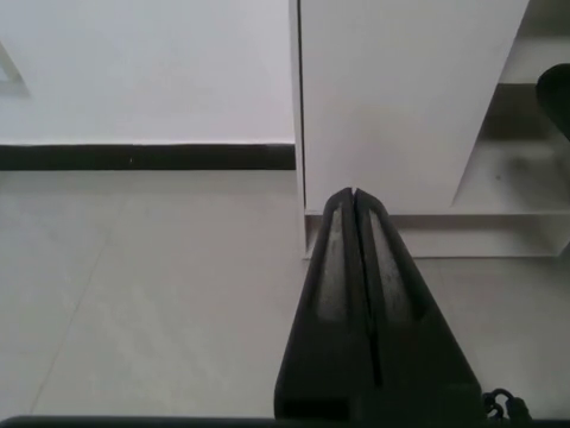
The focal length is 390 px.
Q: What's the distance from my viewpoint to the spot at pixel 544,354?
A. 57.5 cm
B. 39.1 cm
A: A.
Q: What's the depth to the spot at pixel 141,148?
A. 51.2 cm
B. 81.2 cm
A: B.
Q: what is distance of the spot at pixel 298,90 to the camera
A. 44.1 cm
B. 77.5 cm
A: A.
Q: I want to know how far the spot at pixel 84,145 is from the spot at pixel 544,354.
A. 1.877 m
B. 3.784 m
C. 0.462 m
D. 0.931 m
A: D.
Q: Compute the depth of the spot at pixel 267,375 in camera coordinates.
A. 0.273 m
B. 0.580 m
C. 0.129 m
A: B.
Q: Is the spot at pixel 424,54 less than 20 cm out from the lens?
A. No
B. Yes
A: A.
